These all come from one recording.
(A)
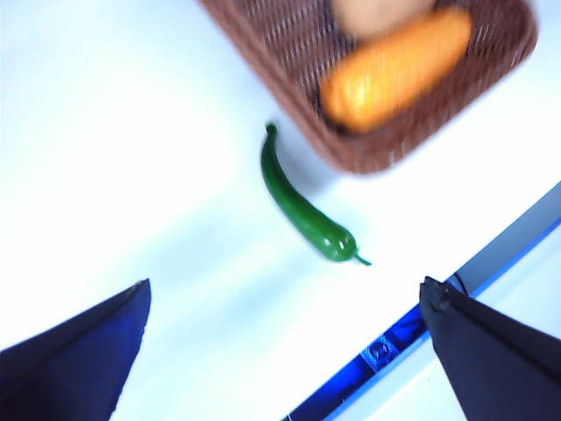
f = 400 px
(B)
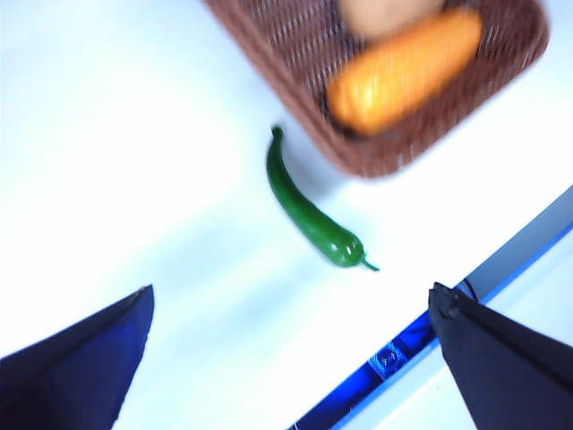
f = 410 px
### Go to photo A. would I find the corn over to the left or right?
right

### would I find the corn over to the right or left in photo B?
right

